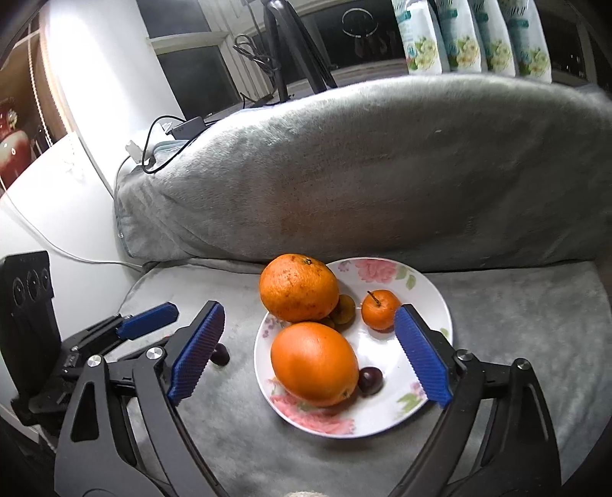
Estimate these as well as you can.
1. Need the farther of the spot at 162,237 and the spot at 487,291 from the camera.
The spot at 162,237, by depth.
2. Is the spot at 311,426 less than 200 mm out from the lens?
yes
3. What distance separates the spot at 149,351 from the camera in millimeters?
The spot at 149,351 sits about 68 mm away.
